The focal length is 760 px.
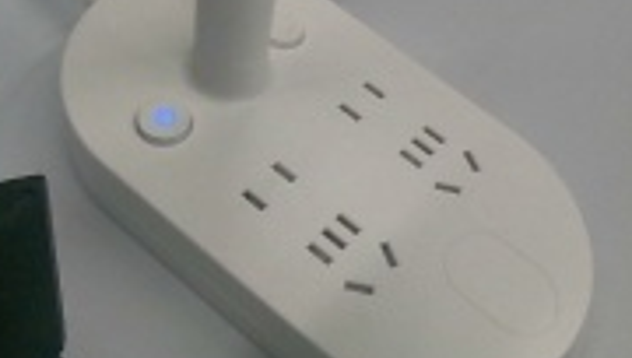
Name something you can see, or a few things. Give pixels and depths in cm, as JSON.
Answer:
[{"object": "small blue light", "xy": [163, 117], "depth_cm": 22.0}]

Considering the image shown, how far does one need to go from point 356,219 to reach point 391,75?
55mm

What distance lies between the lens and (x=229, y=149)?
22.1 cm

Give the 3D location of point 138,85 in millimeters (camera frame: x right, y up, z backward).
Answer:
(-52, 28, -228)

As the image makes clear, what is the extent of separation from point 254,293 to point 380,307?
3.4cm

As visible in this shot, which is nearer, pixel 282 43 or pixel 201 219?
pixel 201 219

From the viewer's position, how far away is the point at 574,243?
8.82 inches

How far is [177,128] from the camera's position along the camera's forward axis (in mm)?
219

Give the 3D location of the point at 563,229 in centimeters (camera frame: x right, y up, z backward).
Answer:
(7.4, -1.5, -22.6)

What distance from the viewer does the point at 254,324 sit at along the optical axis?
0.213 meters

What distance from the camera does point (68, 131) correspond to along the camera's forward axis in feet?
0.741

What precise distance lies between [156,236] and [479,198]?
9.5cm

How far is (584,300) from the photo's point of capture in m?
0.215

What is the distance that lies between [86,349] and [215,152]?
65 mm

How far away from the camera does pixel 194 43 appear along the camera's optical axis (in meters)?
0.220

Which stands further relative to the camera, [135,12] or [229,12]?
[135,12]

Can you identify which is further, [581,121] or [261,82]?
[581,121]

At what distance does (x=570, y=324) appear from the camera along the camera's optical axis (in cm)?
21.0
